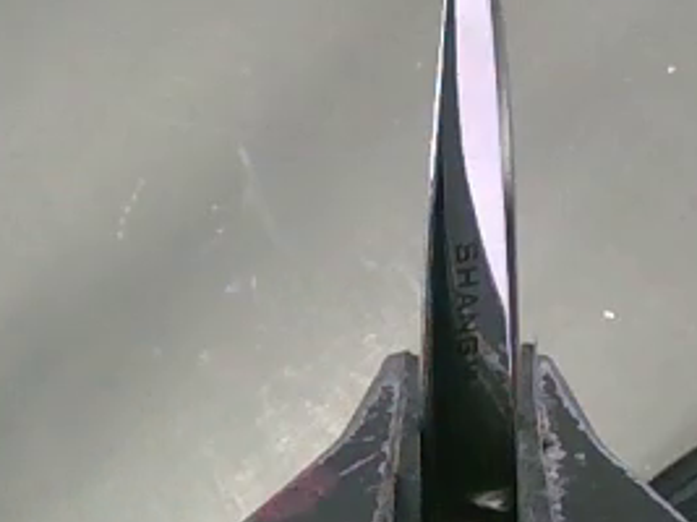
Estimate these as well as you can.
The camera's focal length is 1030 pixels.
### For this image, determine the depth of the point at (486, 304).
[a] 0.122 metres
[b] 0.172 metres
a

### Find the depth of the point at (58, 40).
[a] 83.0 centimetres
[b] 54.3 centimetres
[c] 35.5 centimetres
b

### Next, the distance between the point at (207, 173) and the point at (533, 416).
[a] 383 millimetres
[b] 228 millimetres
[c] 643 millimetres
a

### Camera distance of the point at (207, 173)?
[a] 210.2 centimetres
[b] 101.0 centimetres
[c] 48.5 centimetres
c

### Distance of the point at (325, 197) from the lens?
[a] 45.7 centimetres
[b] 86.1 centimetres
a

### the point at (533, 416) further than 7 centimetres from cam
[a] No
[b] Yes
b

